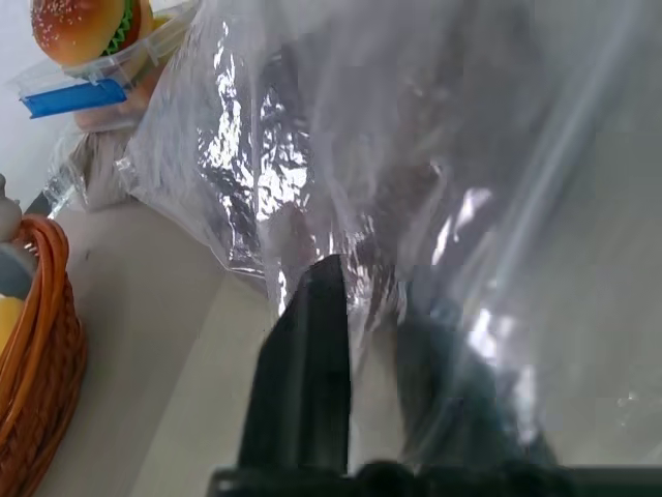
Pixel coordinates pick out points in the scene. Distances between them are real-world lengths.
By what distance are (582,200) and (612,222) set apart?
0.036 ft

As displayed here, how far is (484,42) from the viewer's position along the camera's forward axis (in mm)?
127

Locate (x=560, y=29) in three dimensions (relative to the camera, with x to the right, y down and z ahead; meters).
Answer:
(0.070, -0.068, 0.124)

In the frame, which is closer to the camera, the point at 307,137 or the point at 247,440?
the point at 247,440

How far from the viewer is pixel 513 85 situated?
0.128m

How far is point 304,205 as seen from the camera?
125mm

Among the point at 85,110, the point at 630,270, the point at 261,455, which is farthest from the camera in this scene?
the point at 85,110

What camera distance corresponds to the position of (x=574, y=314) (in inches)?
4.93

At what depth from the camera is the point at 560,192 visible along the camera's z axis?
129 mm

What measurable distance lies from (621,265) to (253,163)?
0.118m

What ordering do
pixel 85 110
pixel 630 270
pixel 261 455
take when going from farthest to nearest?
1. pixel 85 110
2. pixel 630 270
3. pixel 261 455

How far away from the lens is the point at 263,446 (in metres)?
0.062

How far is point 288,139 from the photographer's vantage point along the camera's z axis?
0.421ft

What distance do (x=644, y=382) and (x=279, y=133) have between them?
0.138 m

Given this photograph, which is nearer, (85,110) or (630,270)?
(630,270)

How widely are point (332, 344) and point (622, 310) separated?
9.8 cm

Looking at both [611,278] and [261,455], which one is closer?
[261,455]

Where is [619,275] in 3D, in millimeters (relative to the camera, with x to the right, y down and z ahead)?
(85, 8, 119)

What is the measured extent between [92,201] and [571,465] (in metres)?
0.328

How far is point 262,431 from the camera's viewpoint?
6.5 cm

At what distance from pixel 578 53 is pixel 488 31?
0.092 feet

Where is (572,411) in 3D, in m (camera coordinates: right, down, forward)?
(0.077, 0.051, 0.128)

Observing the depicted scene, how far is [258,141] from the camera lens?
0.436 ft
